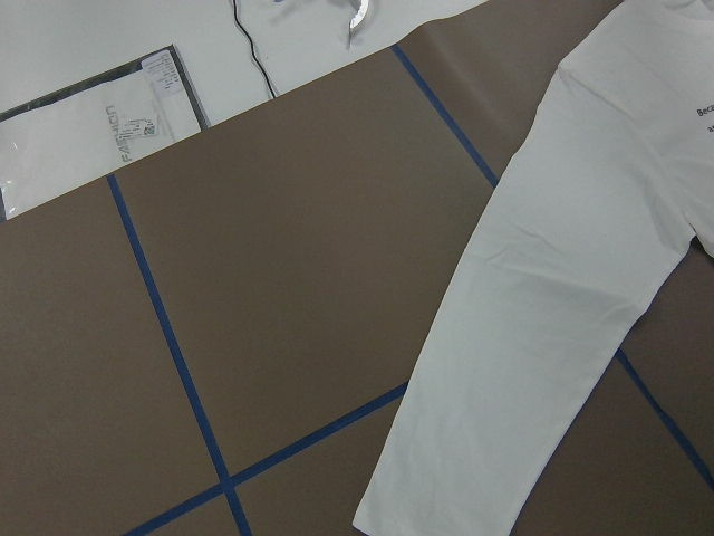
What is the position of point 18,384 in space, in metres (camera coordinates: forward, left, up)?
(0.549, 0.360, -0.121)

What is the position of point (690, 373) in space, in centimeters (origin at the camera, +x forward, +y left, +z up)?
(50.7, -32.6, -10.0)

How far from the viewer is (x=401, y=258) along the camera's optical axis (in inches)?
22.58

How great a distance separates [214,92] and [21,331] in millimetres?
444

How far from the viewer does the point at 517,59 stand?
0.67 metres

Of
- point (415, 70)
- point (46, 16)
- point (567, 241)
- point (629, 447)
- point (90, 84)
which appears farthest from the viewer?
point (46, 16)

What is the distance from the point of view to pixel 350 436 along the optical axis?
1.669 ft

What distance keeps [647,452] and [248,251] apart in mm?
452

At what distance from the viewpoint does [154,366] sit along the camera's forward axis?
1.794 feet

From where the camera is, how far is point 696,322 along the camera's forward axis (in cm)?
52.5

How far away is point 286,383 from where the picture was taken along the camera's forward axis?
0.53 m

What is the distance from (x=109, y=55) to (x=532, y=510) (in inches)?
35.07

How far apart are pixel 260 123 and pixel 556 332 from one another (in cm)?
42.9

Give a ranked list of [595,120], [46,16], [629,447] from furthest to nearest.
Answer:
[46,16]
[595,120]
[629,447]

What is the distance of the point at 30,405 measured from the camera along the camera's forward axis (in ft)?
1.77

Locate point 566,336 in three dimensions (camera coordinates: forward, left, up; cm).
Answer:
(52.9, -21.2, -6.7)

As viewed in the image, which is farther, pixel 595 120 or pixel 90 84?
pixel 90 84

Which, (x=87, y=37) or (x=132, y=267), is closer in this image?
(x=132, y=267)

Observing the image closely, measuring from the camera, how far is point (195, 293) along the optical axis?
0.57 metres

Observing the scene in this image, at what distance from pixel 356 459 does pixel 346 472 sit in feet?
0.05

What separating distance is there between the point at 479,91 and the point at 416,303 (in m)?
0.29

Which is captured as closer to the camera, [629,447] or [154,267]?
[629,447]

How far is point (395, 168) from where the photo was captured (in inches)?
24.35
